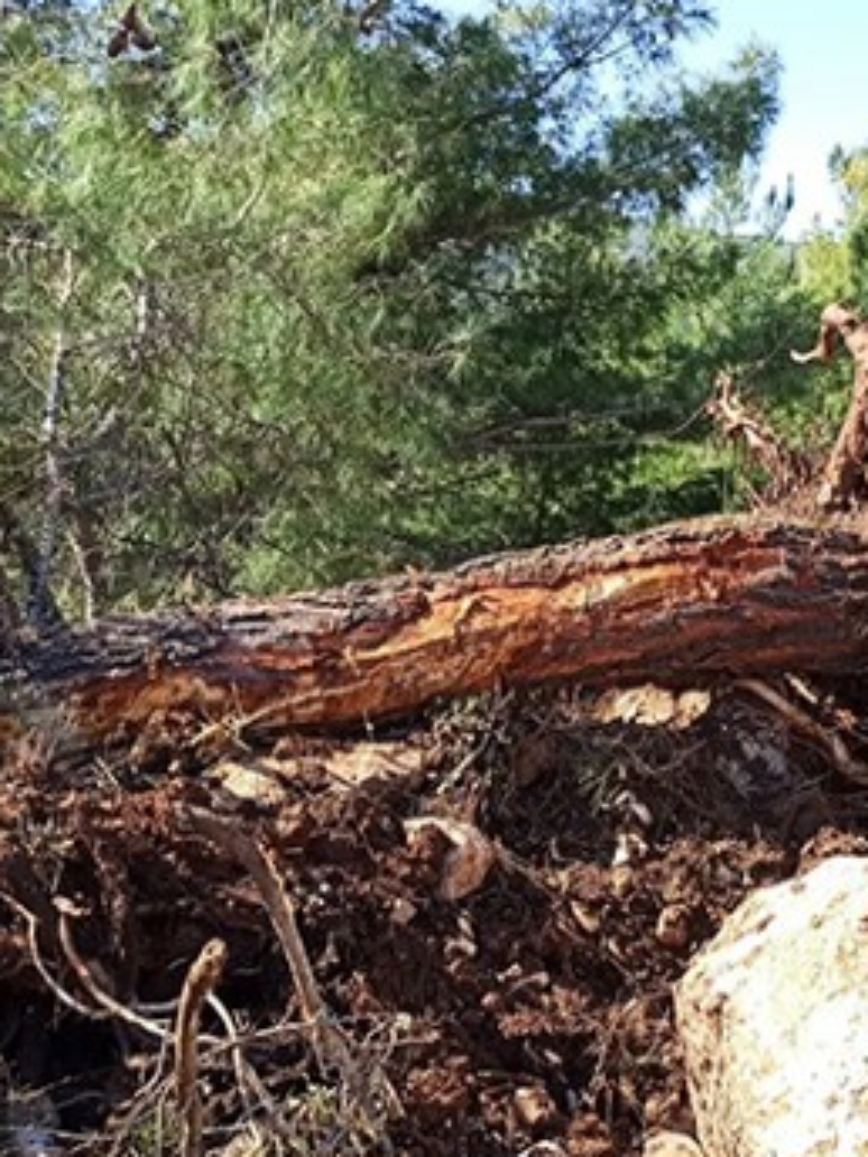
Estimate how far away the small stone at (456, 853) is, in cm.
282.2
